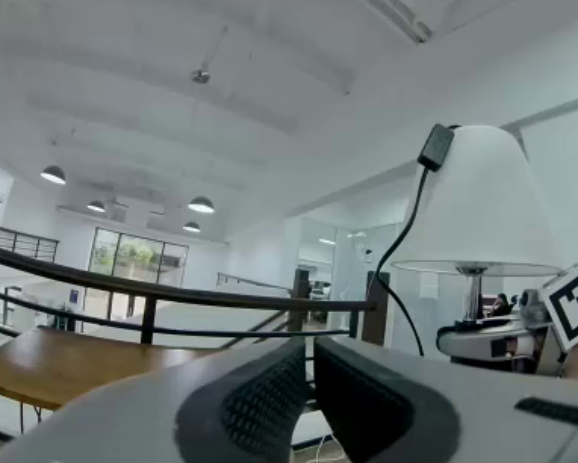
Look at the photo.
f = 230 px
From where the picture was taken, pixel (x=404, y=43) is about 1.80 m away.
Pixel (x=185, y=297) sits 1.15 m from the camera.
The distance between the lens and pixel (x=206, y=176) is 5.41 m.
